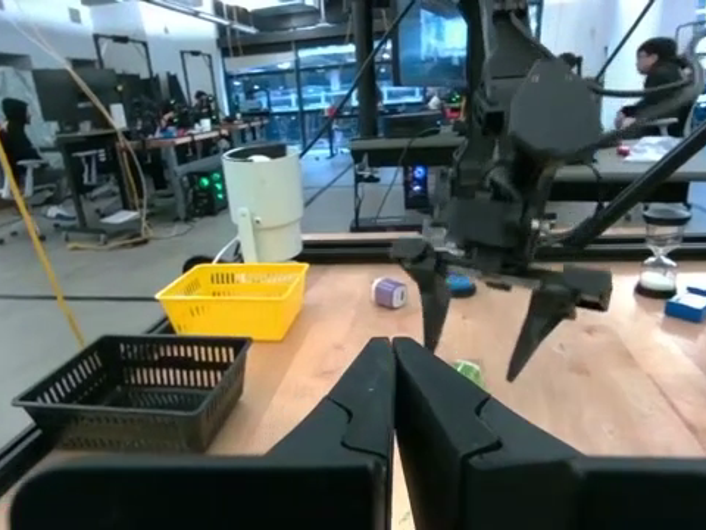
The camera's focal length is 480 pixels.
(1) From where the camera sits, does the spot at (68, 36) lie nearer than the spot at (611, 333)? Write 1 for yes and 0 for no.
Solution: 0
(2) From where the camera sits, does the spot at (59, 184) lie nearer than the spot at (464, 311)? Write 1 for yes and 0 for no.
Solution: 0
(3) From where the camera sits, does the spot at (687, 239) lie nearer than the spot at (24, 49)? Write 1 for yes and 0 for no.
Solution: 1
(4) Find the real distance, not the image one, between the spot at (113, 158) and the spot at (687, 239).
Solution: 13.3 feet
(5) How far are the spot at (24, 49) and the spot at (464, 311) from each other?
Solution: 17.8 feet
